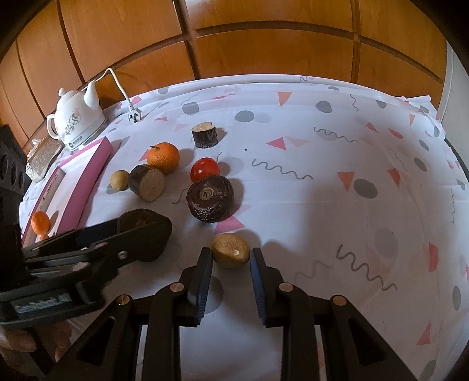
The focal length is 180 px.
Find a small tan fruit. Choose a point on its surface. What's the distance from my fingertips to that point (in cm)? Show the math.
Where the fingertips would meet: at (232, 254), depth ≈ 12.9 cm
Small tan fruit: at (230, 249), depth ≈ 12.1 cm
Ahead = object depth − fingertip depth = 12.1 − 12.9 = -0.8 cm
Right of the fingertips ≈ -0.1 cm
Down from the fingertips ≈ -0.6 cm
Straight-line distance = √(ahead² + right² + down²) = √((-0.8)² + (-0.1)² + (-0.6)²) = 1.0 cm
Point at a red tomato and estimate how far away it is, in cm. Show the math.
Pixel: (205, 167)
Edges: (190, 173), (217, 164)
Size in the image = √((217 − 190)² + (173 − 164)²) = 28 px
Actual size ≈ 2.9 cm
Depth = focal length × actual size ÷ size in the image = 180 × 2.9 ÷ 28 = 18.6 cm
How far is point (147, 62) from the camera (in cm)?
31.5
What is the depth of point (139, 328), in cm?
6.0
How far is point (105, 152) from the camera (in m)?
0.249
